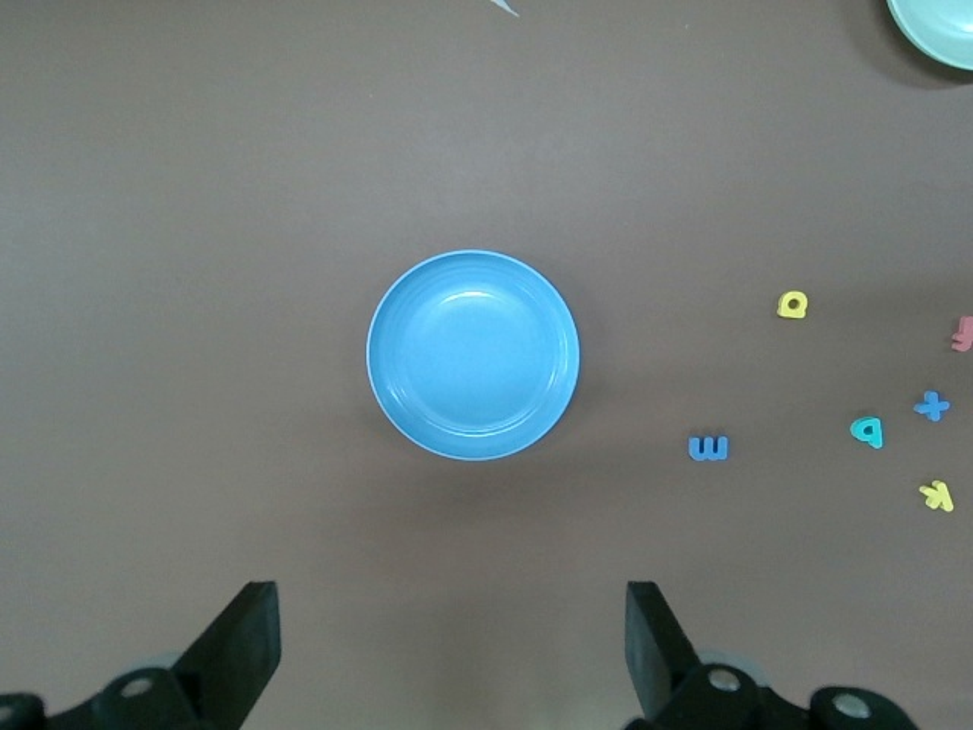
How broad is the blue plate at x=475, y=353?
19.6 centimeters.
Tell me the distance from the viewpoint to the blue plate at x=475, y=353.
56.5 centimeters.
